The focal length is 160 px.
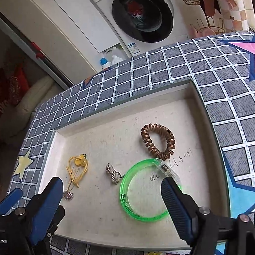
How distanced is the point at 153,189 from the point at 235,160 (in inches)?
4.26

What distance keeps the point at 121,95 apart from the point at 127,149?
13.6 centimetres

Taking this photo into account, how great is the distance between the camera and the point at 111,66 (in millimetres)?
422

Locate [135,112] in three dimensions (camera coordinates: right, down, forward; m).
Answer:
(0.014, -0.026, 0.269)

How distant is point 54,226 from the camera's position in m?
0.131

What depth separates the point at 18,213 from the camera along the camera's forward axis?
0.058 metres

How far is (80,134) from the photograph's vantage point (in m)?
0.313

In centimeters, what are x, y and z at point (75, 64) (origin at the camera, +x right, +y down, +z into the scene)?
(-39.6, -49.8, 110.2)

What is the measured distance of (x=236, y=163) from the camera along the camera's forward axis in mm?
149

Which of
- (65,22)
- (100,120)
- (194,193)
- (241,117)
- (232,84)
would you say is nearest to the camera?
(194,193)

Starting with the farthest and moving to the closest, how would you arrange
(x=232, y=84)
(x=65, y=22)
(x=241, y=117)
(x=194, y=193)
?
(x=65, y=22)
(x=232, y=84)
(x=241, y=117)
(x=194, y=193)

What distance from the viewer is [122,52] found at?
137.4 centimetres

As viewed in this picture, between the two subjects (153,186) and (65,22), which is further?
(65,22)

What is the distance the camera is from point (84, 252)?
16.3 centimetres

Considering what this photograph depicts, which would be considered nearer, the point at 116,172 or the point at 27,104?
the point at 116,172

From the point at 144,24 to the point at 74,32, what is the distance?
57.0 cm

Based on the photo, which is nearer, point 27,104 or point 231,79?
point 231,79

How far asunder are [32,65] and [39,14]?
70.4 centimetres

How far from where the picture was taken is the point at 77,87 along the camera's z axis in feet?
1.513

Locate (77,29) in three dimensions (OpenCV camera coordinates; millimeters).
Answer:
(-416, -894, 1145)

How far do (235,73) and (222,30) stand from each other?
1.228 metres

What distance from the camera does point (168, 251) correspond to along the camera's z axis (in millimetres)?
127

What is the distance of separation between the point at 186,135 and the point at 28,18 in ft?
4.094
